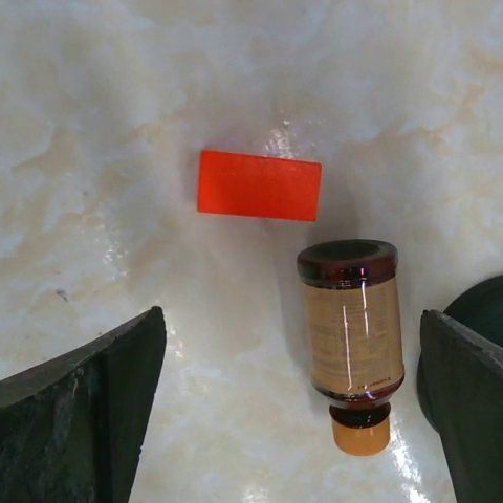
1. If a level laser beam moves downward across the image from its top, which of the orange cap located at column 357, row 440 or the brown bottle located at column 345, row 267 does it cross first?
the brown bottle
2. If we cropped this photo down to only its right half, would the orange cap located at column 357, row 440 still be in it?
yes
